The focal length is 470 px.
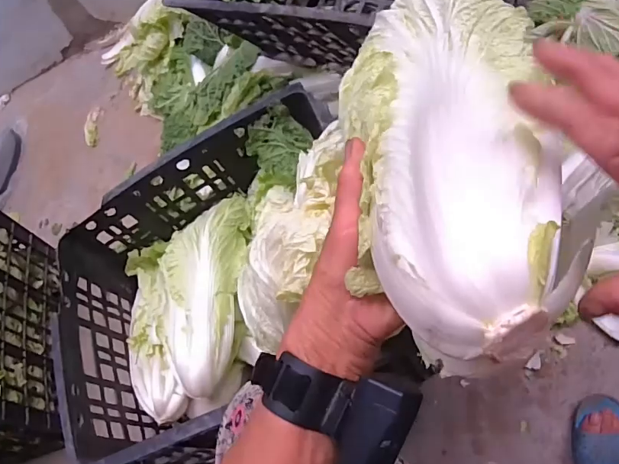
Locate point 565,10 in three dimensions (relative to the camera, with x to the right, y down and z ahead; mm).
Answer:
(360, -349, 570)

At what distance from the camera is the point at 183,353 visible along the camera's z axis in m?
0.574

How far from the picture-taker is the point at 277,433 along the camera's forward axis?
25.1 cm

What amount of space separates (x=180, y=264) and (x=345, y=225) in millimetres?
416

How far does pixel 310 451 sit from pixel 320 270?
0.349ft

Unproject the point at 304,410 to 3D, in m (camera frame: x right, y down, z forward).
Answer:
(-0.004, 0.100, 0.252)

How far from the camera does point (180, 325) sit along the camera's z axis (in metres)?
0.591

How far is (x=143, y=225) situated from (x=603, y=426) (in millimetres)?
689

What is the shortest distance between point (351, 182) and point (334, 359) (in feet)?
0.332

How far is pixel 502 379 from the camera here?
57.0 cm

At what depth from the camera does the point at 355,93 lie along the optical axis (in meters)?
0.293

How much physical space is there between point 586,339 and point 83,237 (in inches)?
28.58

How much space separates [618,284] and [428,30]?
0.673 ft

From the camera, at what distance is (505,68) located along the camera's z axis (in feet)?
0.757

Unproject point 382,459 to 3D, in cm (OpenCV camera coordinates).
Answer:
(3.8, 12.5, 23.5)

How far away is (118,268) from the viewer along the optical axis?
70.4cm

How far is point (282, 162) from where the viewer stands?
1.783ft

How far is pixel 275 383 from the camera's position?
26.2 centimetres
